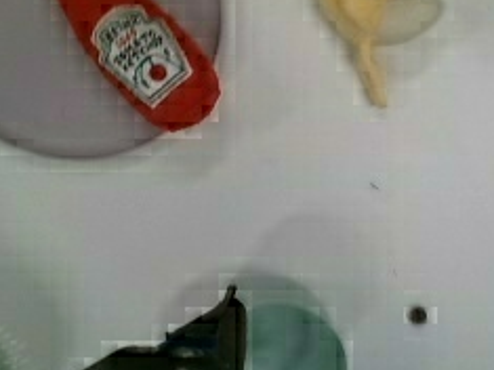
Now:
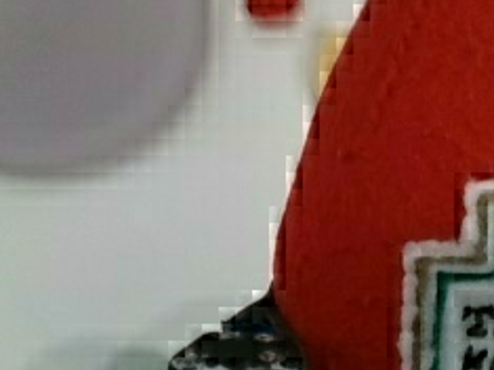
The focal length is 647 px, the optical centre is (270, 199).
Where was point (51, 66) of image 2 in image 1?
[26, 251]
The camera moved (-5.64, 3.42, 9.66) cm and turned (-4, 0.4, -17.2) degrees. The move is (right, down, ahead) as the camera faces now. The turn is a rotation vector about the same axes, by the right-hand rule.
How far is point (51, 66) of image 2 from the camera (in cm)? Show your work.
Same point in image 1: (26, 251)
Lens distortion: small
With the camera's turn undone = (26, 251) rotated by (4, -0.4, 17.2) degrees = (23, 131)
Disparity in y = 131 - 66 = 65 px
Pixels from centre = 131 - 199 = -68 px
Depth = (focal length · move down - pixels from centre · move ahead) / disparity = (647 · 3.42 - (-68) · 9.66) / 65 = (2212.74 - (-656.88)) / 65 = 2869.62 / 65 = 44.1 cm
